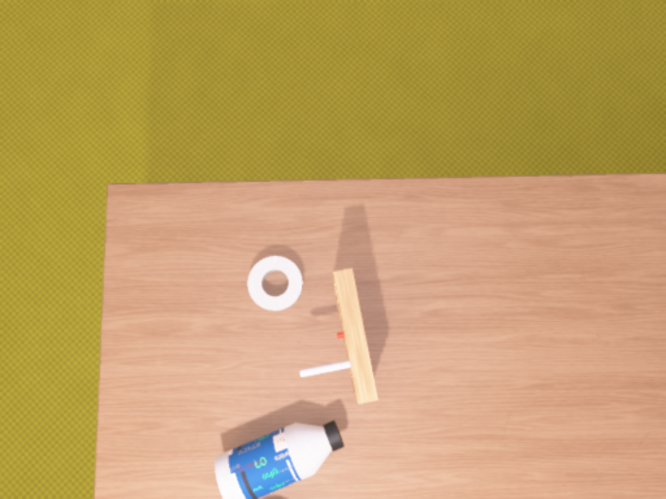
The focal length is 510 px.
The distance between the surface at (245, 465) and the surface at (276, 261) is 22.2 centimeters.
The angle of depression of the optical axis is 82 degrees.
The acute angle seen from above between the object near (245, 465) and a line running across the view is 22 degrees.
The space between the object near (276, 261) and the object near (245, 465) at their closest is 12.6 centimeters.
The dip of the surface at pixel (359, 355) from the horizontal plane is 0 degrees.
